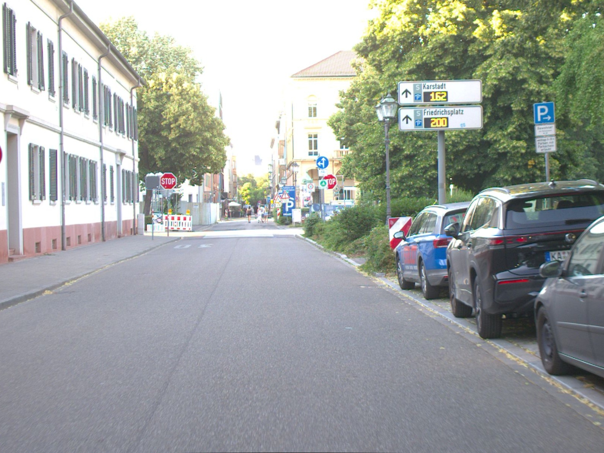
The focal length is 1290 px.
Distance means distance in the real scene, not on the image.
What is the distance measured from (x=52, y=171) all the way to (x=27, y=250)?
4.19 m

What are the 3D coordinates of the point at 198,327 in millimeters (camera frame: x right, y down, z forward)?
(-1266, 1227, 15838)

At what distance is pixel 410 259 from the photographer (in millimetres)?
23089

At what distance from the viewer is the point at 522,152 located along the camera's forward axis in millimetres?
56698

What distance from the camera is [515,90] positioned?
58333 mm

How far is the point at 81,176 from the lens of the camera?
45.5m

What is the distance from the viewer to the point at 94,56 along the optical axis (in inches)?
1937

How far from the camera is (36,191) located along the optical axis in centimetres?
3625

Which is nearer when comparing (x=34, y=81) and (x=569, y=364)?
(x=569, y=364)

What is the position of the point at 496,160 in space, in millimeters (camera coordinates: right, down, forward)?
(8740, -2926, 58071)

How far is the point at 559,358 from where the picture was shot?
440 inches

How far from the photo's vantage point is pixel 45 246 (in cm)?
3745

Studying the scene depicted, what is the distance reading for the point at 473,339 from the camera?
14.3m

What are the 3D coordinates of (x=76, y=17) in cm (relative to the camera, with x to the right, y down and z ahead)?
(-781, -720, 4477)

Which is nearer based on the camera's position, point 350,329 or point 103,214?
point 350,329

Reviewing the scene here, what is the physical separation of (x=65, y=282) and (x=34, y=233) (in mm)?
10708

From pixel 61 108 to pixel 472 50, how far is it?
23.4 meters

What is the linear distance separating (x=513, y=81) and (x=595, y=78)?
25.6 metres

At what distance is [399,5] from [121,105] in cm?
1418

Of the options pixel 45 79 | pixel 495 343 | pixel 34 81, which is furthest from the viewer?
pixel 45 79

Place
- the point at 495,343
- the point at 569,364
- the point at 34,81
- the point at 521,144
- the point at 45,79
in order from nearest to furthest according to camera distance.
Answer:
the point at 569,364 < the point at 495,343 < the point at 34,81 < the point at 45,79 < the point at 521,144

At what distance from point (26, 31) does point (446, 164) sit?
88.4 feet

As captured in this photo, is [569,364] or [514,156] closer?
[569,364]
